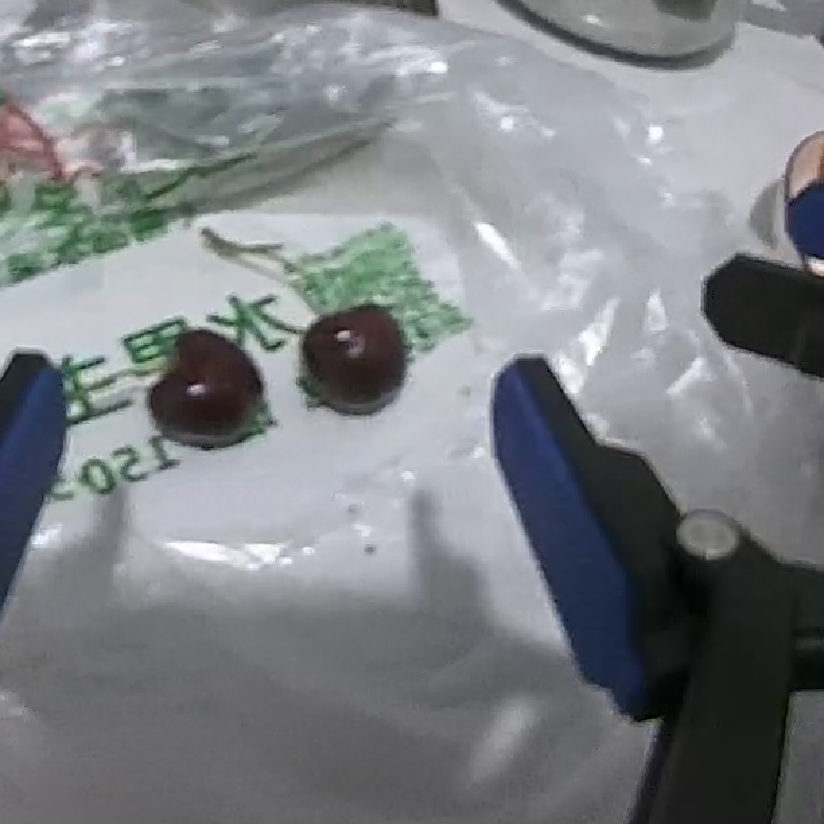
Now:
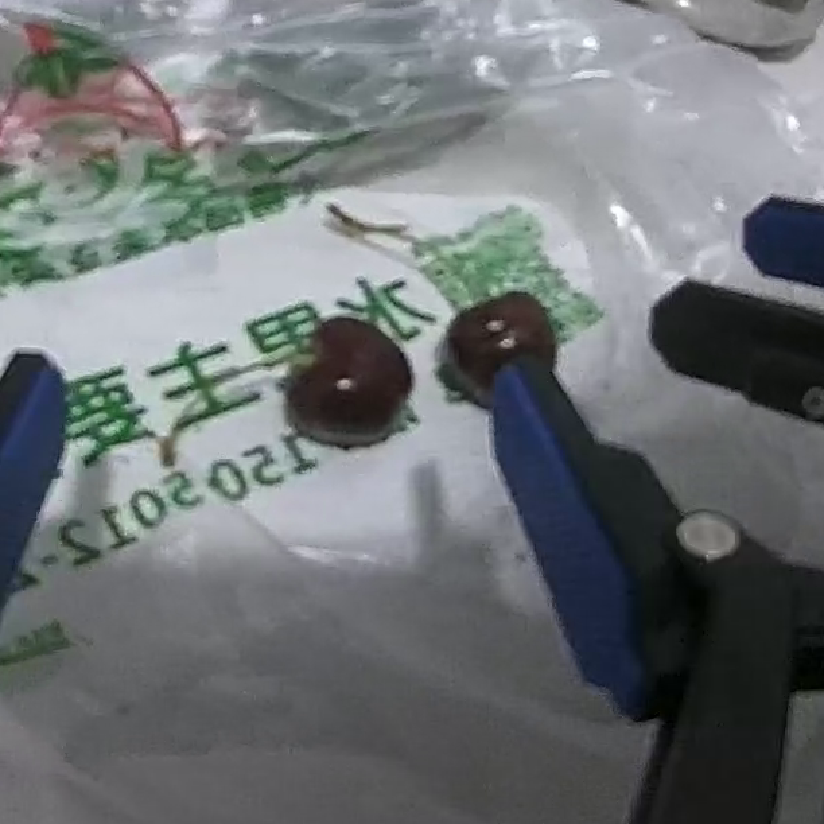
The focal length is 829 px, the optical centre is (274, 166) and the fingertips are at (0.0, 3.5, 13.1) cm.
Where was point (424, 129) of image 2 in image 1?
[298, 154]
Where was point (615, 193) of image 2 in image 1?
[478, 208]
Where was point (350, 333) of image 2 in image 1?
[204, 344]
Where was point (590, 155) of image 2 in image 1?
[453, 173]
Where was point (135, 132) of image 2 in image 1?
[23, 165]
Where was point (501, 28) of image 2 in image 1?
[349, 58]
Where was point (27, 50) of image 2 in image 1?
out of view
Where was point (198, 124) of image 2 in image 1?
[78, 157]
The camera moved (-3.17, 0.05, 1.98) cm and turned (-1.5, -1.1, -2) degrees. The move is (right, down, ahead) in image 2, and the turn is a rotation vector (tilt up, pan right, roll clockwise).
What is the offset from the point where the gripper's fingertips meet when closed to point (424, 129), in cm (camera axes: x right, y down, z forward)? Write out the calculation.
Same point in image 1: (298, 154)
Lens distortion: small
With the camera's turn undone = (298, 154) rotated by (1.5, 1.1, 2) degrees = (315, 133)
Parallax in x = 315 - 424 = -109 px
Pixels from centre = 315 - 274 = 41 px
Depth = (focal length * move right - pixels from centre * move ahead) / parallax = (829 * (-3.17) - 41 * 1.98) / (-109) = (-2627.93 - 81.18) / (-109) = -2709.11 / (-109) = 24.9 cm
Right of the camera = (x - centre x) * depth / focal length = (424 - 274) * 24.9 / 829 = 4.5 cm
Down from the camera = (y - centre y) * depth / focal length = (129 - 166) * 24.9 / 829 = -1.1 cm
From the fingertips = (right, down, depth) - fingertips = (4.5, -1.1, 24.9) - (0.0, 3.5, 13.1) = (4.5, -4.6, 11.8) cm
Between the fingers? no
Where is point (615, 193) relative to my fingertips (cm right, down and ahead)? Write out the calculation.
Same point in image 1: (478, 208)
Lens distortion: too large to triangulate
Depth ≈ 22.5 cm
Right of the camera ≈ 9.8 cm
Down from the camera ≈ 0.8 cm
From the fingertips = (right, down, depth) - fingertips = (9.8, 0.8, 22.5) - (0.0, 3.5, 13.1) = (9.8, -2.7, 9.4) cm
Between the fingers? no
